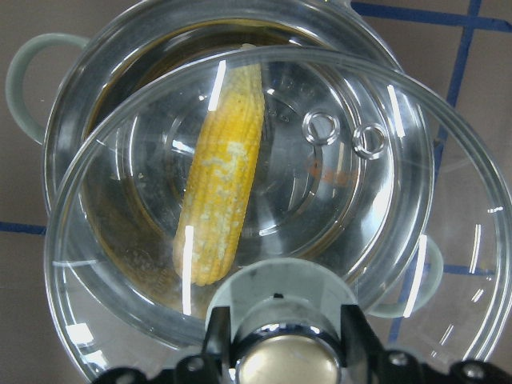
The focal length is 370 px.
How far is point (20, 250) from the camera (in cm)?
39.1
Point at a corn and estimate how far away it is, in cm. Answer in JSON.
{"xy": [221, 176], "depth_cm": 25.8}
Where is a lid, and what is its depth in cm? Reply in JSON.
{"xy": [342, 127], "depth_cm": 26.4}
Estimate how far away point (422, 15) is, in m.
0.32
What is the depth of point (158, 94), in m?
0.20
